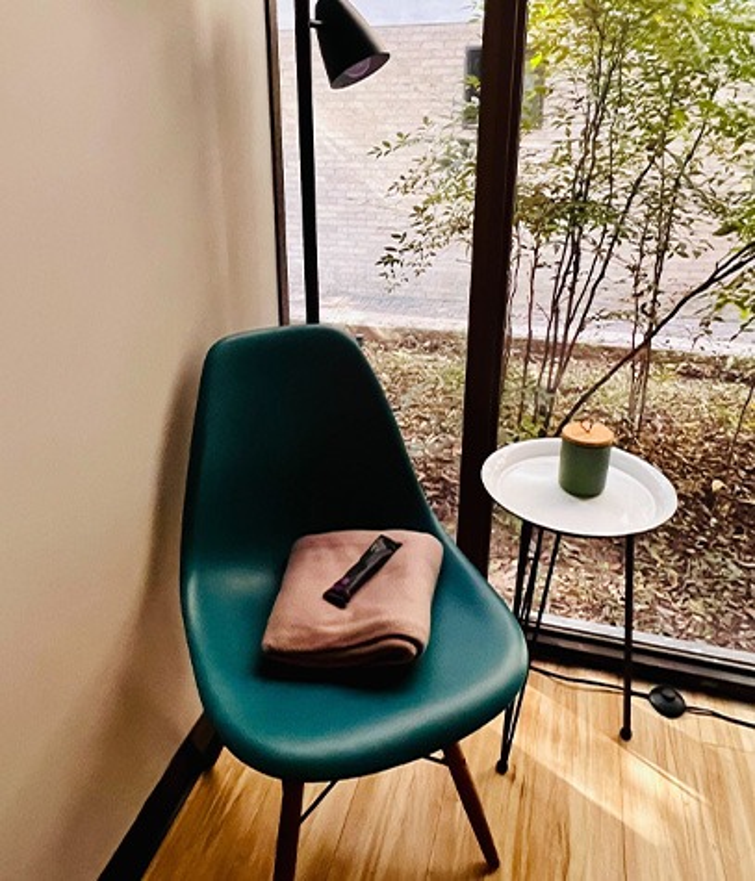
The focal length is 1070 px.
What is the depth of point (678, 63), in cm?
163.3
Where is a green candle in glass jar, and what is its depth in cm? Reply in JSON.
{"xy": [585, 459], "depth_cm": 161.6}
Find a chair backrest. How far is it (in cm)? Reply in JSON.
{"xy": [292, 449], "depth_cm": 167.5}
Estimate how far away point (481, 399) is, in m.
1.866
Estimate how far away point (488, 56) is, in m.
1.657
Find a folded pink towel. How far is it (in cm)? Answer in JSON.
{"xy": [368, 611], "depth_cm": 148.2}
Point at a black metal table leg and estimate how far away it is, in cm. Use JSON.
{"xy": [525, 620], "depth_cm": 177.3}
